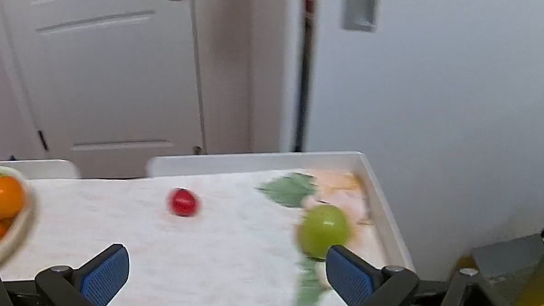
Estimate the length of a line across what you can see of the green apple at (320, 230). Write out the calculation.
Real size ≈ 5.4 cm
Opposite edges: (300, 246), (344, 214)
Size in the image = √((344 - 300)² + (246 - 214)²) = 54 px
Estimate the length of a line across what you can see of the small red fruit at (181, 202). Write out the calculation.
Real size ≈ 3.4 cm
Opposite edges: (169, 202), (199, 202)
Size in the image = 199 - 169 = 30 px
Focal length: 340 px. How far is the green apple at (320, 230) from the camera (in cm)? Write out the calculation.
Distance = focal length × real size / size in the image = 340 × 5.4 / 54 = 34.0 cm
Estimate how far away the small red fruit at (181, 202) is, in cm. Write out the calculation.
Distance = focal length × real size / size in the image = 340 × 3.4 / 30 = 38.5 cm
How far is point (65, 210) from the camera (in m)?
0.40
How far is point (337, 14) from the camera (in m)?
0.37
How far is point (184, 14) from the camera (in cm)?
110.0
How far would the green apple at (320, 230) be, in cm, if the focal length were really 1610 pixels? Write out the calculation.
Distance = focal length × real size / size in the image = 1610 × 5.4 / 54 = 161.0 cm
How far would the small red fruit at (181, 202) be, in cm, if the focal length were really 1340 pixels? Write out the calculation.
Distance = focal length × real size / size in the image = 1340 × 3.4 / 30 = 151.9 cm
